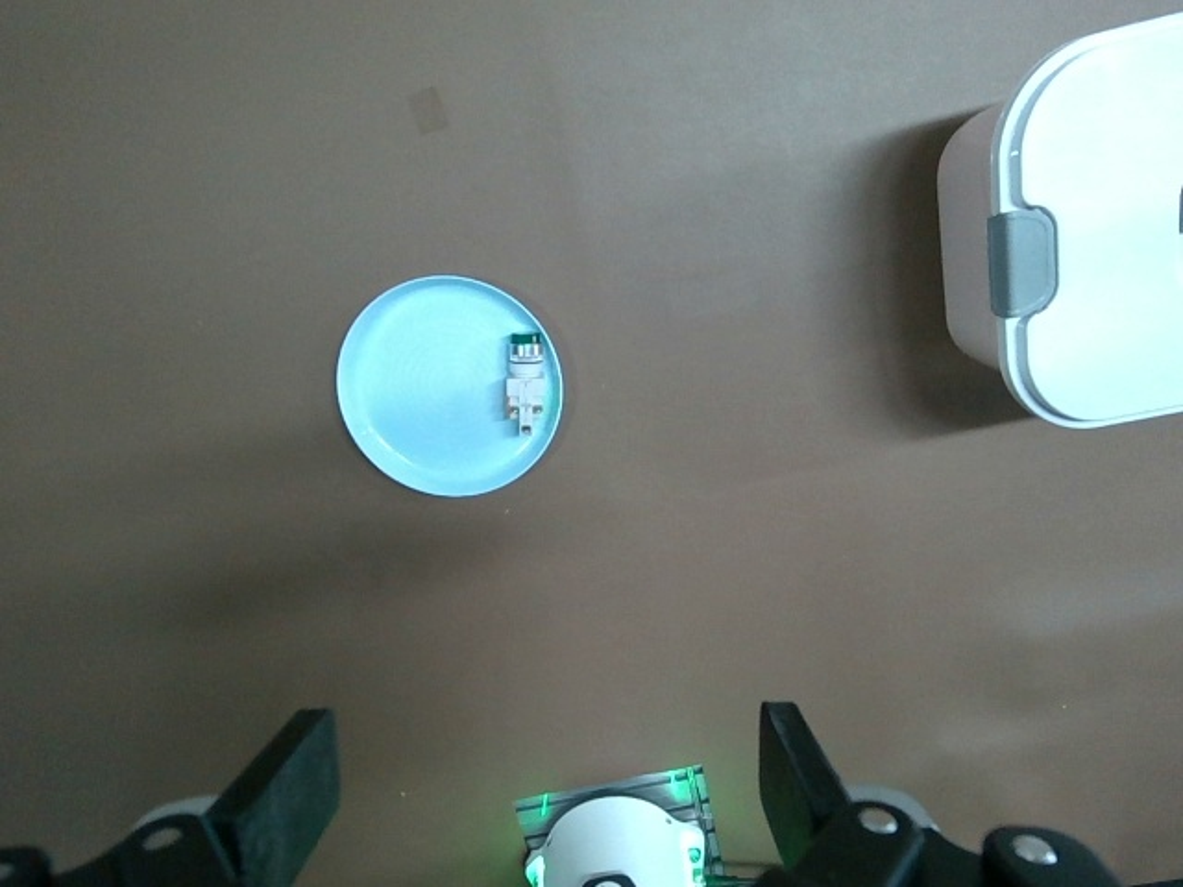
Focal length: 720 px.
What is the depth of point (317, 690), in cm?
68.4
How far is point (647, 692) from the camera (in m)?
0.694
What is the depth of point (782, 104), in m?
0.548
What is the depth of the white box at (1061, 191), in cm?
43.3
